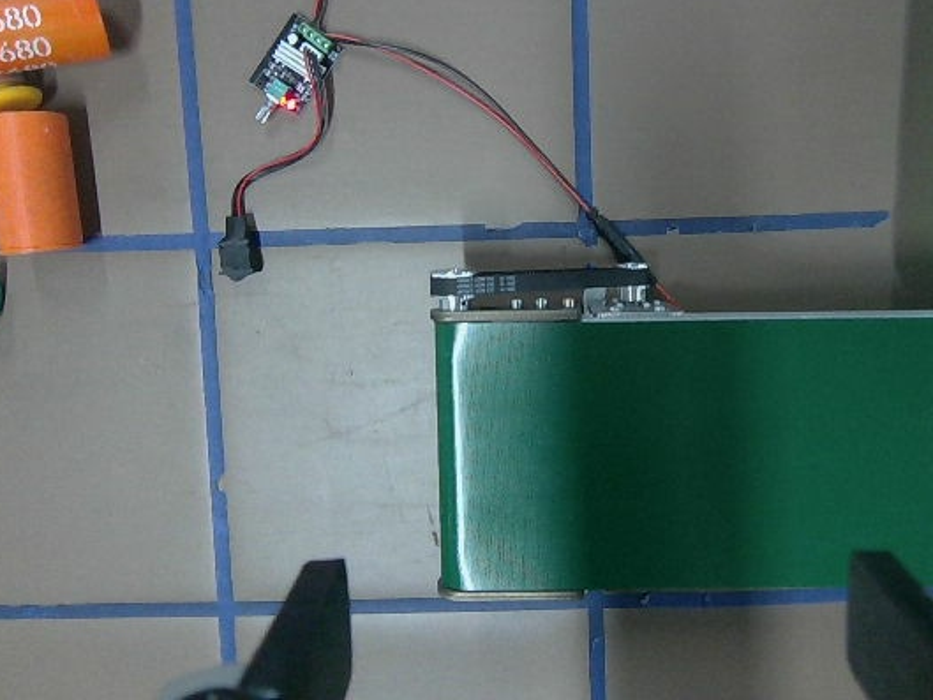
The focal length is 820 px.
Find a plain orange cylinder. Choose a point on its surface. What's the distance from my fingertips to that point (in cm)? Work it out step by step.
Where the fingertips would meet: pixel (592, 573), depth ≈ 16.0 cm
Plain orange cylinder: pixel (27, 148), depth ≈ 47.1 cm
Forward = object depth - fingertip depth = 47.1 - 16.0 = 31.1 cm
Right of the fingertips ≈ -30.2 cm
Down from the fingertips ≈ -13.3 cm
Distance = √(forward² + right² + down²) = √(31.1² + (-30.2)² + (-13.3)²) = 45.3 cm
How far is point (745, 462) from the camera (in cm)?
44.1
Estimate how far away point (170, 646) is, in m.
0.53
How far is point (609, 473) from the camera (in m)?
0.44
